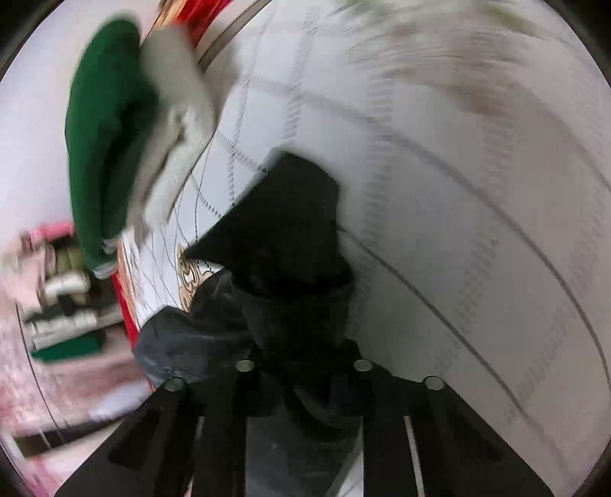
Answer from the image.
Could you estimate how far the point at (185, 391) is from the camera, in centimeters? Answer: I'd estimate 6.3 centimeters.
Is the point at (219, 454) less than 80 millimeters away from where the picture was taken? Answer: Yes
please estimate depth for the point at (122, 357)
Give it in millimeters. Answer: Roughly 1291 millimeters.
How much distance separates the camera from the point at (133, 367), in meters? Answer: Estimated at 1.358 meters.
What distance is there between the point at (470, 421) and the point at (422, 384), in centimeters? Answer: Around 2.6 centimeters, point to point.
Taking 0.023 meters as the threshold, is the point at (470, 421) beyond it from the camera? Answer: Yes
